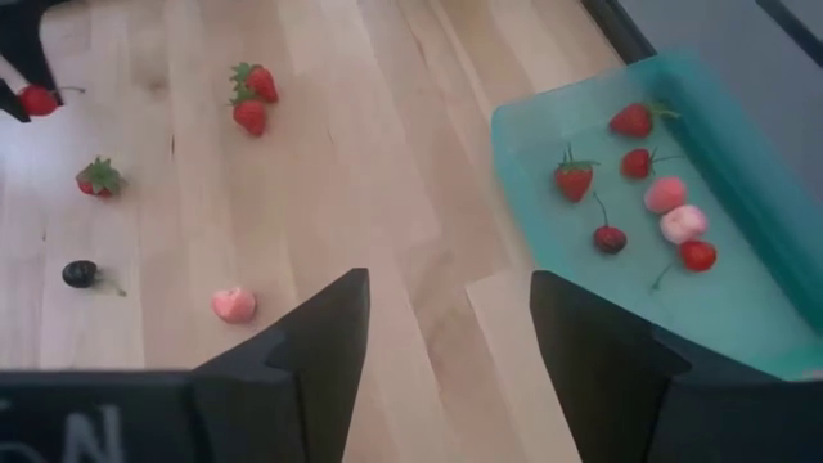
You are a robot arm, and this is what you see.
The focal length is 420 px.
Would shoving the teal tray at (743, 308) rightward bring it closer to the middle of the picture?
Answer: no
Gripper's leading side when heading for the strawberry at (252, 76), camera view: right or left?
Answer: left
To extend this photo's scene beyond the pink fruit at (233, 301), continuing away from the gripper, should I add canvas on the right or left edge?
Answer: left
